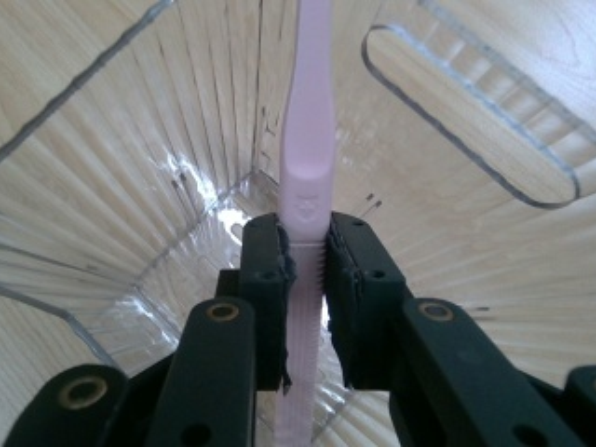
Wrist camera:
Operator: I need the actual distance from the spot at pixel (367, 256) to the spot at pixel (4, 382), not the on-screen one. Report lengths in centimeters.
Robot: About 15.5 cm, straight-line.
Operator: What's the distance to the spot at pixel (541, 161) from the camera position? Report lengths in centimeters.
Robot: About 20.7 cm.
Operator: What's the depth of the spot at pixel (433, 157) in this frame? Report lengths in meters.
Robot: 0.200 m or so.
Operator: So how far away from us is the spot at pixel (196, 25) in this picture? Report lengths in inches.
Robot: I'd say 3.4 in.
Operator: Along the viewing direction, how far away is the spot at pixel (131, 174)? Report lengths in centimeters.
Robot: 10.4 cm.
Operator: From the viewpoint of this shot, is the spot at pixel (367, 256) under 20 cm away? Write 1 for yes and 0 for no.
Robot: 1
